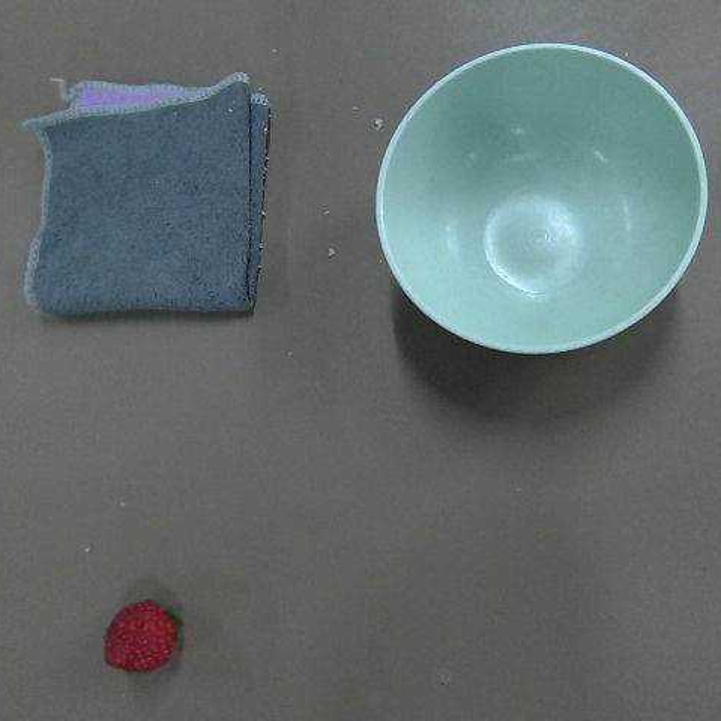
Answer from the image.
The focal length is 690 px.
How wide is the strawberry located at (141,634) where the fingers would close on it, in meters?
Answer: Roughly 0.030 meters.
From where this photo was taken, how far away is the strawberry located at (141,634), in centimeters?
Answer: Roughly 31.3 centimeters.
